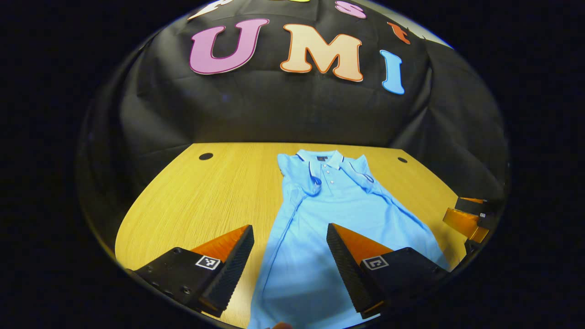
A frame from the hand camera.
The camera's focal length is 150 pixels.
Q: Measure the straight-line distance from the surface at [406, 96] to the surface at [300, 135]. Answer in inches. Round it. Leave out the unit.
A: 24
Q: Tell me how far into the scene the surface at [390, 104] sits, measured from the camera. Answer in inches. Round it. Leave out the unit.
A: 20
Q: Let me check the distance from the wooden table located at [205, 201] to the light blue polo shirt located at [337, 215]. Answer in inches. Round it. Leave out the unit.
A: 11
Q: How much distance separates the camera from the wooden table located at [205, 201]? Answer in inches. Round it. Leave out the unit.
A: 11
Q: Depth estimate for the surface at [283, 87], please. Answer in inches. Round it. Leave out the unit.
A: 17
